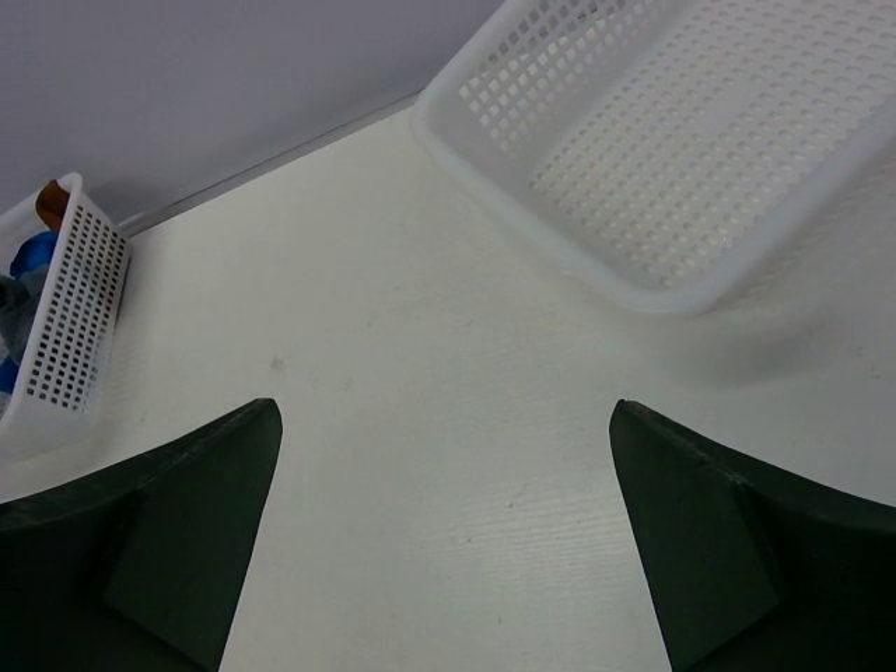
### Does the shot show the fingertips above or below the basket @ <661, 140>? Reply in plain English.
In the shot, the fingertips are below the basket @ <661, 140>.

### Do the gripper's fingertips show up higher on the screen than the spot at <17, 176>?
No.

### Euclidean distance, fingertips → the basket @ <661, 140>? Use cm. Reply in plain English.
Around 34.4 cm, I'd say.

